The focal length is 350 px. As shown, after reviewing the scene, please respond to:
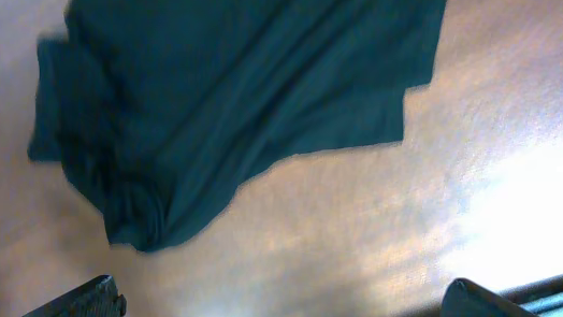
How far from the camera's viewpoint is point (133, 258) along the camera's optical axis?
19.77 inches

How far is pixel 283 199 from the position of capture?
437mm

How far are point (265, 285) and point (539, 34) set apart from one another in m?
0.416

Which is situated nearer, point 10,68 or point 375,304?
point 375,304

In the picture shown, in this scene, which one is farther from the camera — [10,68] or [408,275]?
[10,68]

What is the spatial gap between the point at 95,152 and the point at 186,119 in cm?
15.0

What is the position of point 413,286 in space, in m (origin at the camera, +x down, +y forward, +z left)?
(0.144, 0.387, -0.148)

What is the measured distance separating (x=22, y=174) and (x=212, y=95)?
37.9 centimetres

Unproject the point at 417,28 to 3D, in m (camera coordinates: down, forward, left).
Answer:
(-0.146, 0.395, -0.153)

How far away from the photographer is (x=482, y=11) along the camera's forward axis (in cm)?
37.9

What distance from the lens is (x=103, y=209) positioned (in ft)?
1.621

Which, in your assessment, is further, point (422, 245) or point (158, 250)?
point (158, 250)

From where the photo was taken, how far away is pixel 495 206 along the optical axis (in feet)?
1.201

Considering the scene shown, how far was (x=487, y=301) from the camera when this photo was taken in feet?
0.250

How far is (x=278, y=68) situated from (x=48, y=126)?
377 mm

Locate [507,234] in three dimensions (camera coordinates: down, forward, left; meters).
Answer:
(0.080, 0.362, -0.238)

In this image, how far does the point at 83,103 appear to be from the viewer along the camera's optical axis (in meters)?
0.522

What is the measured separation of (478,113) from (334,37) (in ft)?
0.597

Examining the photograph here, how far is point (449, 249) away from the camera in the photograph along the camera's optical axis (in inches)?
14.87

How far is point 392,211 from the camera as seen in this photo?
397 millimetres

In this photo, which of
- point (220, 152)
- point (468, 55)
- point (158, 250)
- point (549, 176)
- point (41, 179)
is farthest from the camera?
point (41, 179)

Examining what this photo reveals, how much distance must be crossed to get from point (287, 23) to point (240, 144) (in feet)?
0.528

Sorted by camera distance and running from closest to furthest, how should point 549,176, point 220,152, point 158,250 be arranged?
1. point 549,176
2. point 220,152
3. point 158,250
